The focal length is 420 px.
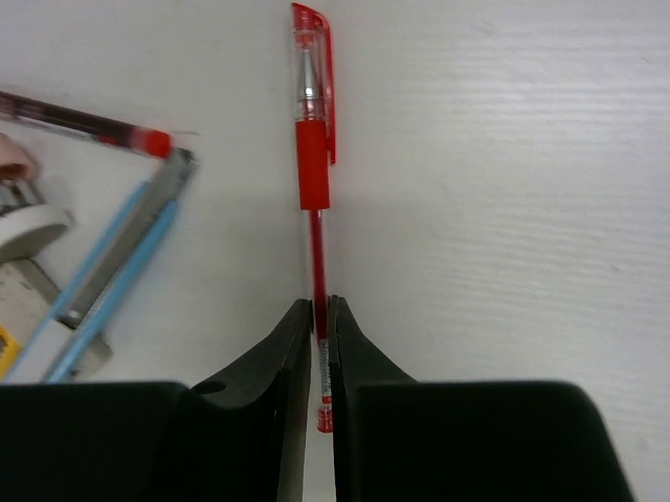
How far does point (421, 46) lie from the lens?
0.431 feet

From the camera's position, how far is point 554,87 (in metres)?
0.13

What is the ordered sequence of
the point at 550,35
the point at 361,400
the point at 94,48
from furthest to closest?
the point at 94,48, the point at 550,35, the point at 361,400

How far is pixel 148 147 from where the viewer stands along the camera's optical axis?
0.15 metres

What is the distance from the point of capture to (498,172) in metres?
0.13

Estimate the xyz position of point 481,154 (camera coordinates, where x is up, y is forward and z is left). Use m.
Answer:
(0.032, 0.134, -0.047)

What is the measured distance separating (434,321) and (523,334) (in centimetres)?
3.0

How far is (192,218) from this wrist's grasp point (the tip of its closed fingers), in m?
0.06

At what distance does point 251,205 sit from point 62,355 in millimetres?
90

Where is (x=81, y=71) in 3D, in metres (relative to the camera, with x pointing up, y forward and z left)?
(0.069, 0.154, 0.096)

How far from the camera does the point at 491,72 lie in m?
0.13

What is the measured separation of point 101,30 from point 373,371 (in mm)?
156

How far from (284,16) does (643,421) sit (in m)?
0.18

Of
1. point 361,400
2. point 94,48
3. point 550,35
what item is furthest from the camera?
point 94,48

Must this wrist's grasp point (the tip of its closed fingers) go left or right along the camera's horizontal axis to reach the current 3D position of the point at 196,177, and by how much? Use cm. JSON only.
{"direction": "left", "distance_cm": 4.7}

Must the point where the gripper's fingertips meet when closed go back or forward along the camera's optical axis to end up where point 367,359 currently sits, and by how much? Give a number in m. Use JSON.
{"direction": "back", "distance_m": 0.060}

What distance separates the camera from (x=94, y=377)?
7.00 inches

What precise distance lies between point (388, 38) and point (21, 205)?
14.5 cm

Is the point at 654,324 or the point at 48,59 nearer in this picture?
the point at 654,324

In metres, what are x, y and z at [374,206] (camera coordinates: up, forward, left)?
(0.016, 0.143, -0.013)

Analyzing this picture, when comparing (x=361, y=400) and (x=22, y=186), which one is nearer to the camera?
(x=361, y=400)

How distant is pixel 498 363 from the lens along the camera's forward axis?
14.5cm

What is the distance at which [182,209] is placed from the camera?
0.16 meters

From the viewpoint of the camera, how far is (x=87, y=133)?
15.0cm

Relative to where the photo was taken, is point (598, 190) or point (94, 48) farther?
point (94, 48)

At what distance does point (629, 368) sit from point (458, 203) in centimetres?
8.0

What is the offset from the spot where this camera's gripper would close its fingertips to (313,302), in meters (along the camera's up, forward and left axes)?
(0.002, 0.001, 0.003)
